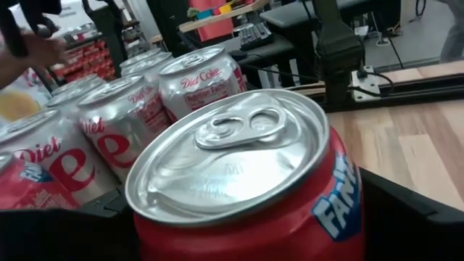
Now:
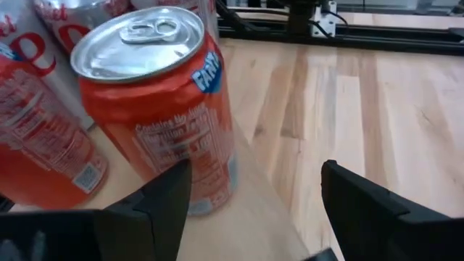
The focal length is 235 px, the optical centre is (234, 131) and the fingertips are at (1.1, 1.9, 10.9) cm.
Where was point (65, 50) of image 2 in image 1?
[104, 159]
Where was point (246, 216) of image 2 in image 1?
out of view
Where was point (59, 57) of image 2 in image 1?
[98, 167]
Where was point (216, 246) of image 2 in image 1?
out of view
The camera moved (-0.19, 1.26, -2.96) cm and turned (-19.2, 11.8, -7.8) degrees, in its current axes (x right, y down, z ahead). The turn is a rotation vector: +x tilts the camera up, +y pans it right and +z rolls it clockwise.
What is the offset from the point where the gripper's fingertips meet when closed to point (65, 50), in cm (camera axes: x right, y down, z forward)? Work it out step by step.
In image 1: (104, 159)
Lens distortion: small
Corrected for the turn = (104, 159) rotated by (19.2, -11.8, 7.8) degrees = (28, 52)
Shift in x = 28 − 65 = -37 px
Pixels from centre = 28 − 234 = -206 px
Depth = (focal length × move right − pixels from centre × move ahead) ÷ shift = (235 × (-0.19) − (-206) × (-2.96)) ÷ (-37) = (-44.65 − 609.76) ÷ (-37) = -654.41 ÷ (-37) = 17.7 cm
Right of the camera ≈ -12.9 cm
Down from the camera ≈ -6.2 cm
From the fingertips = (right, down, depth) − fingertips = (-12.9, -6.2, 17.7) − (1.1, 1.9, 10.9) = (-14.0, -8.1, 6.8) cm
Between the fingers? no
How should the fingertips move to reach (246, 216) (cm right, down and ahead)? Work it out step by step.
In image 1: out of view, so can't triangulate
Depth by eye ≈ 16.6 cm
Right of the camera = (x − centre x) × depth ÷ focal length = (246 − 234) × 16.6 ÷ 235 = 0.8 cm
Down from the camera = (y − centre y) × depth ÷ focal length = (216 − 131) × 16.6 ÷ 235 = 6.0 cm
From the fingertips = (right, down, depth) − fingertips = (0.8, 6.0, 16.6) − (1.1, 1.9, 10.9) = (-0.3, 4.1, 5.7) cm
Between the fingers? no
